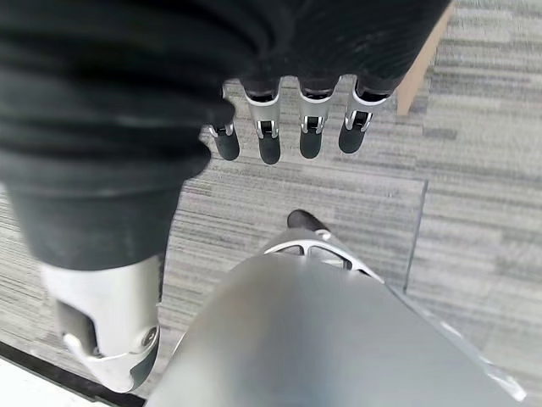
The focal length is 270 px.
I need to know if the point at x=395, y=100 is closer than 30cm to the camera.
=> nope
Let me know the depth of the point at x=419, y=274.
=> 56.4cm
Compute the depth of the point at x=426, y=331 in camera coordinates.
=> 12.2cm
The point at x=527, y=238 — depth?
=> 52.0cm
Is the point at x=479, y=62 at less than 110cm from the camera?
=> yep
What is the direct line distance between the point at x=147, y=361 and the point at x=395, y=100?
=> 69.8cm
